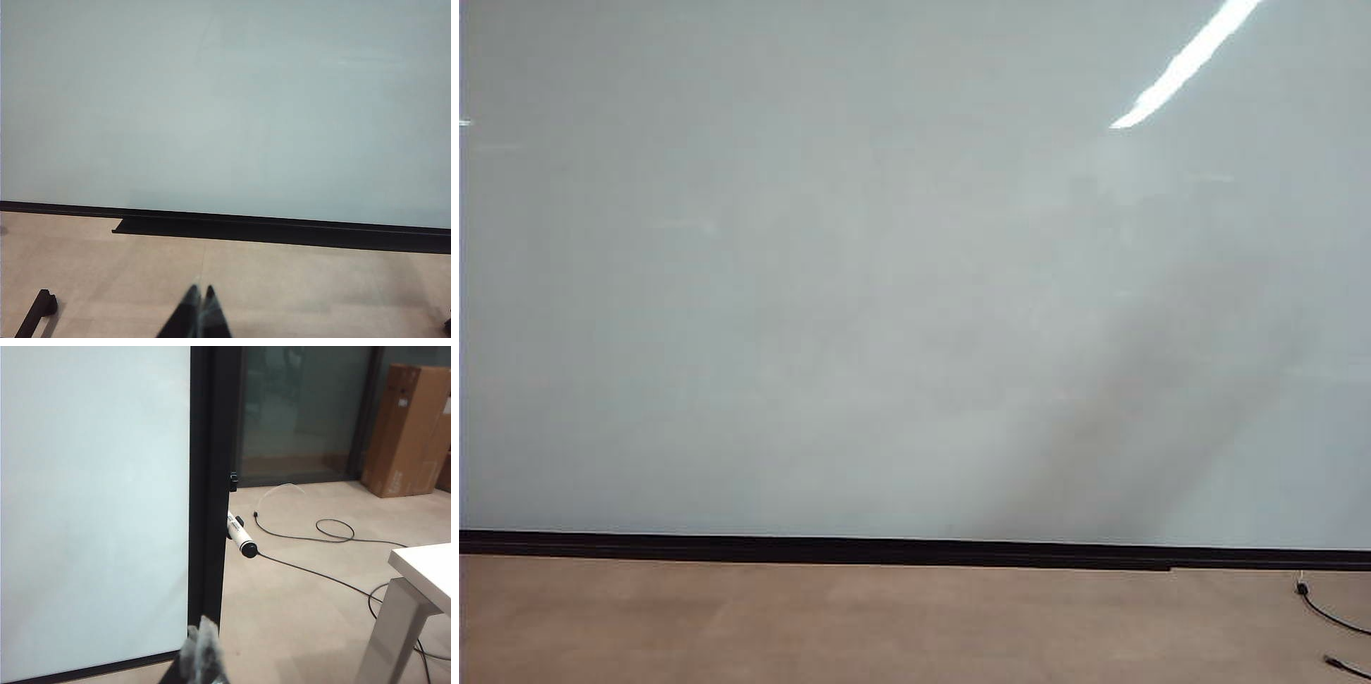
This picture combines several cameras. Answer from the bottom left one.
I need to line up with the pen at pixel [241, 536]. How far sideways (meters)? right by 0.017 meters
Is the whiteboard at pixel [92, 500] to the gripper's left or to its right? left
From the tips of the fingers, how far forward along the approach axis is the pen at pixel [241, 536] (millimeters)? roughly 180 millimeters
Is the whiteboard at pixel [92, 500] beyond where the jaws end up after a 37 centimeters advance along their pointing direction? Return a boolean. false
